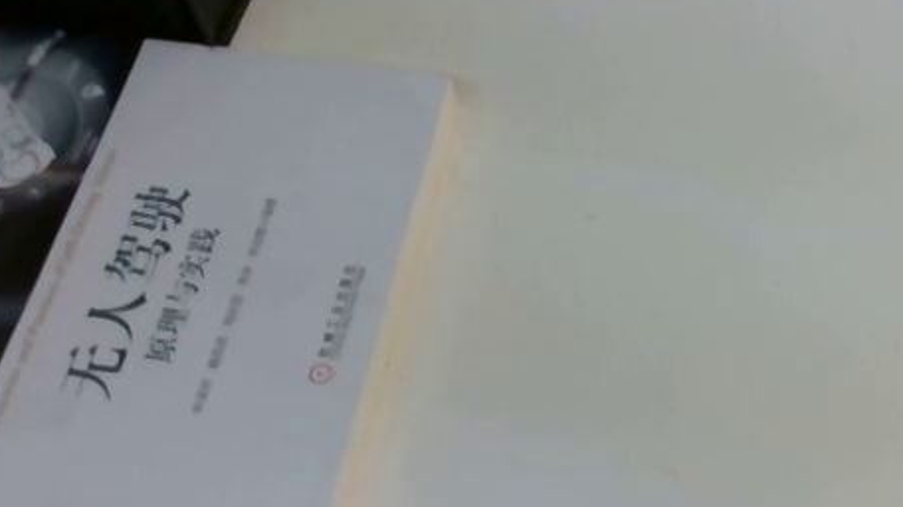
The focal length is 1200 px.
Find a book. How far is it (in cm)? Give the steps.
Pixel: (185, 399)
Opposite edges: (33, 287), (389, 383)
Span in the image = √((389 - 33)² + (383 - 287)²) = 369 px
Real span ≈ 11.1 cm
Depth = focal length × real span / span in the image = 1200 × 11.1 / 369 = 36.1 cm
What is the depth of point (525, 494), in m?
0.334
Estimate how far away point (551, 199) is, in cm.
38.1
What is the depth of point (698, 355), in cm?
35.5
